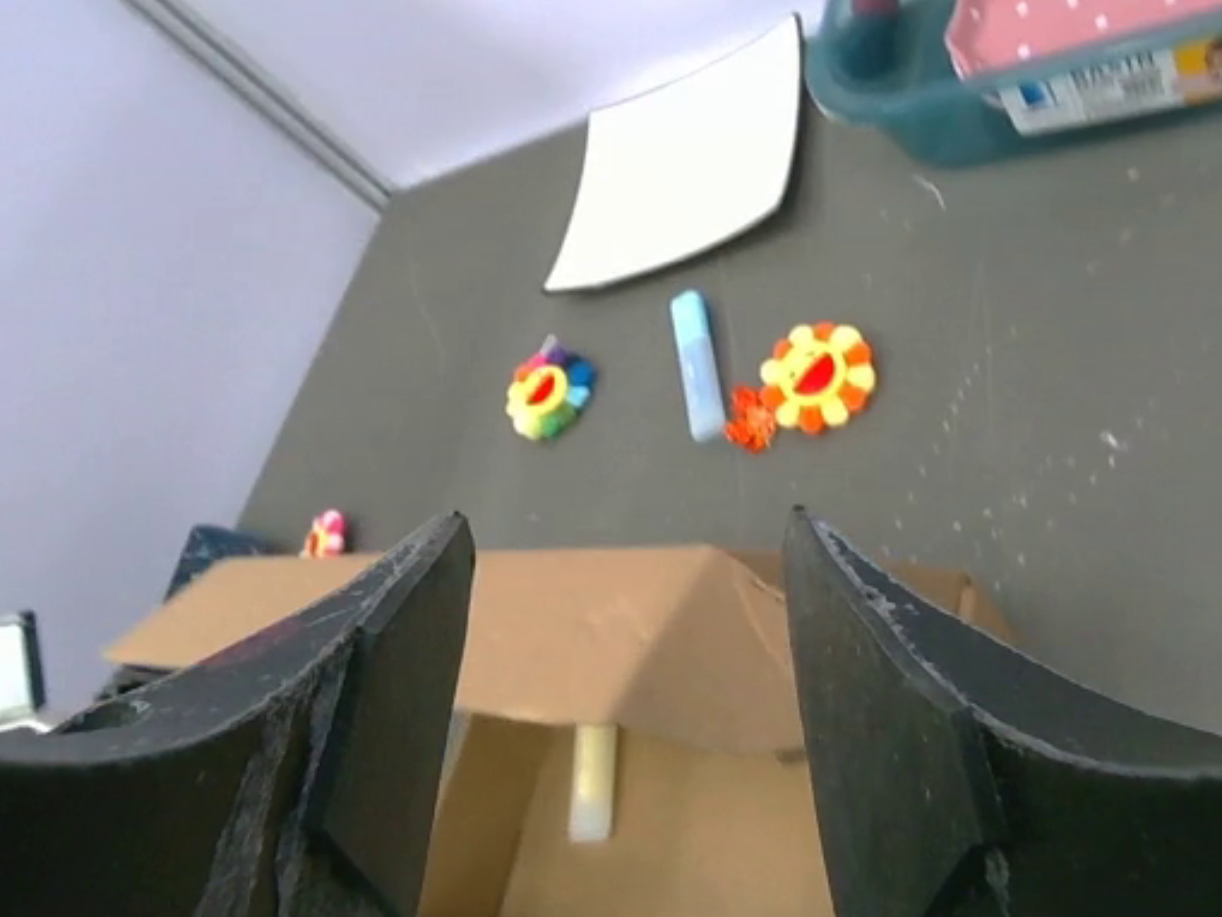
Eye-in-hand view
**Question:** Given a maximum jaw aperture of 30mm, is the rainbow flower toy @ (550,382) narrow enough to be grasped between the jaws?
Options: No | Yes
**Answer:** No

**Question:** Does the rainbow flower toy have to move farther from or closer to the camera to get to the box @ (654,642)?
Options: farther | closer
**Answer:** closer

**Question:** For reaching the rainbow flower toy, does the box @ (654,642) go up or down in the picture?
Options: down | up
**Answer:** up

